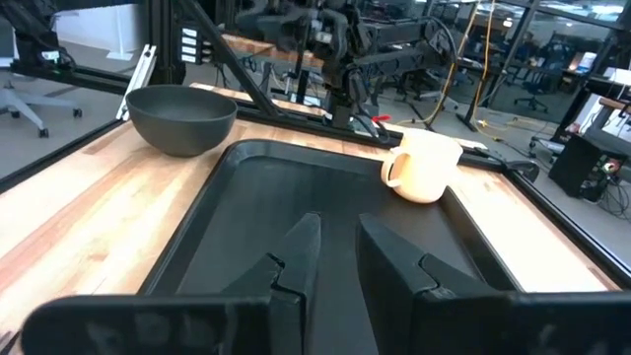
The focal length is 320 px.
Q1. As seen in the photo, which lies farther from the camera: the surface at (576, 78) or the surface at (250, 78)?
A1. The surface at (576, 78).

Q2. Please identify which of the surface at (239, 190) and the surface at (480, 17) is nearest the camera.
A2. The surface at (239, 190).

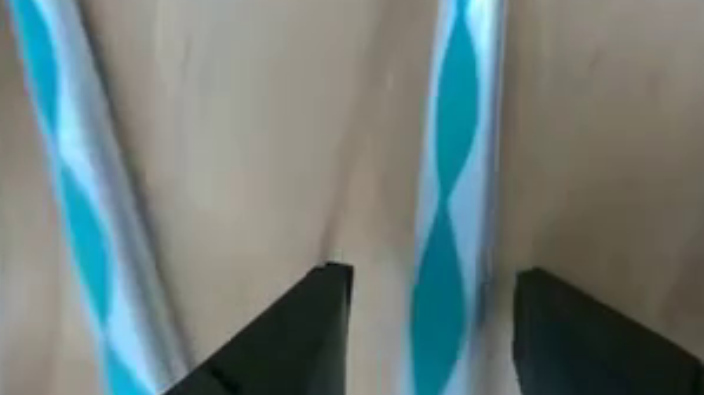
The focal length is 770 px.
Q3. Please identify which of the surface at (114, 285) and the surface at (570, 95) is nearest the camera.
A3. The surface at (570, 95).

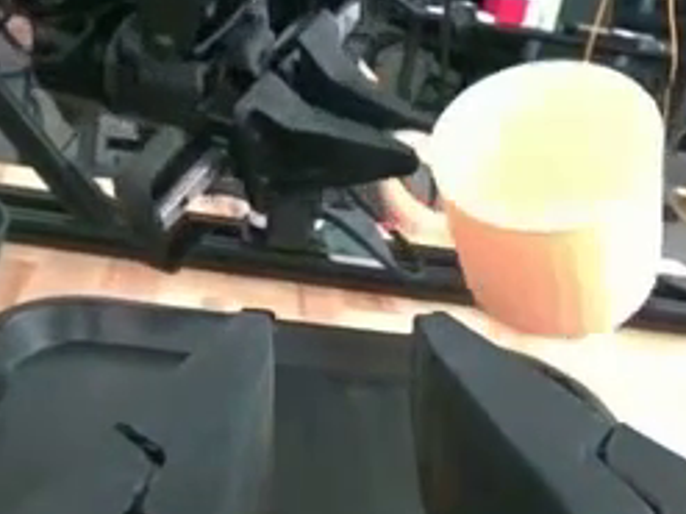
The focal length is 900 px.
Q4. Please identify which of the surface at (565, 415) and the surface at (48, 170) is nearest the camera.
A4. The surface at (565, 415).

